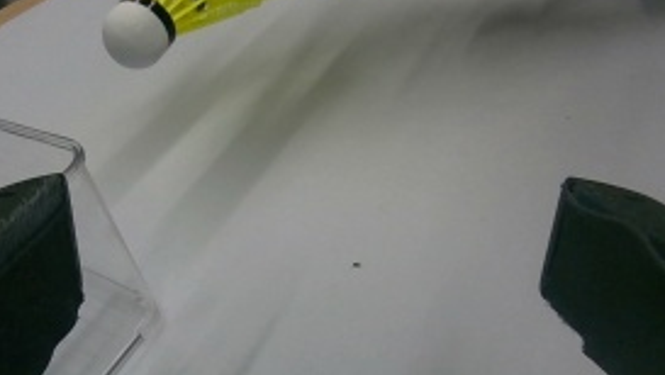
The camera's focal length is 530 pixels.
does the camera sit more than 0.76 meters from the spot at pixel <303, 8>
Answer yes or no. no
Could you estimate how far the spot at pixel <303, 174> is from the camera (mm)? 247 millimeters
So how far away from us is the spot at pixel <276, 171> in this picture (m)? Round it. 0.25 meters
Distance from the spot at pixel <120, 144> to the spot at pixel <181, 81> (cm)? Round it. 6 centimeters
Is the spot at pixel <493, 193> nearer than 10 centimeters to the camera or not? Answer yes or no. no
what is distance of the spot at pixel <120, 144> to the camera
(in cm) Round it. 28 centimeters
